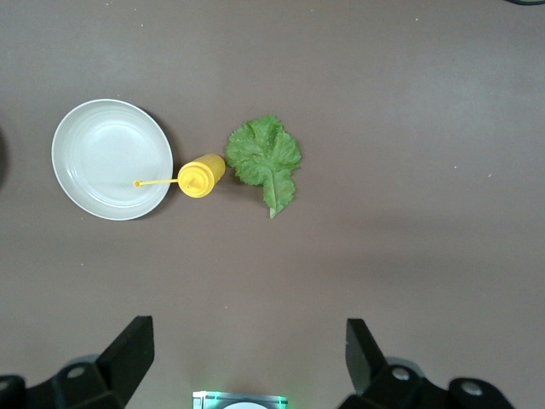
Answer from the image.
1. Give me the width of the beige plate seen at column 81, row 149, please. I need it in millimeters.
Roughly 197 millimeters.
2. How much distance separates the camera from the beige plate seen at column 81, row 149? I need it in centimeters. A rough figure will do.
Maybe 55 centimeters.
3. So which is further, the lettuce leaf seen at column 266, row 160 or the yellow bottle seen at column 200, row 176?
The farther one is the lettuce leaf.
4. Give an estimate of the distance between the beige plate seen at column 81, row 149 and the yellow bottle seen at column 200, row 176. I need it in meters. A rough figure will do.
Best guess: 0.27 meters.
